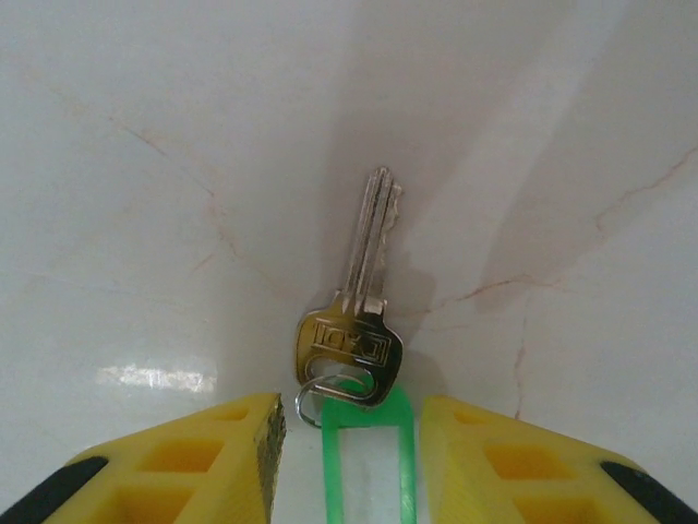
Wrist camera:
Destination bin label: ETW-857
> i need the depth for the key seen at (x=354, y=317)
Approx. 3.8 inches.
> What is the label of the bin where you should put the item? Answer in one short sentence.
The destination bin label is ETW-857.
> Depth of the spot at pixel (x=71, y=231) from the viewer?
Approx. 3.7 inches.
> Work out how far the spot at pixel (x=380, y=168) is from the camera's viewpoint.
Approx. 3.6 inches.
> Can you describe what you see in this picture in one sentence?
A silver metal key on a small ring with a green plastic tag lies on a glossy, pale marble-look surface, with my two yellow gripper jaws at the bottom of the view.
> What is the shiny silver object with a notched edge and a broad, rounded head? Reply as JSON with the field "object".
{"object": "key"}
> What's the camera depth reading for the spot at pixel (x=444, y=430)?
Approx. 3.1 inches.
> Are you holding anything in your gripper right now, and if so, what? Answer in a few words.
Nothing firmly held; jaws are open.
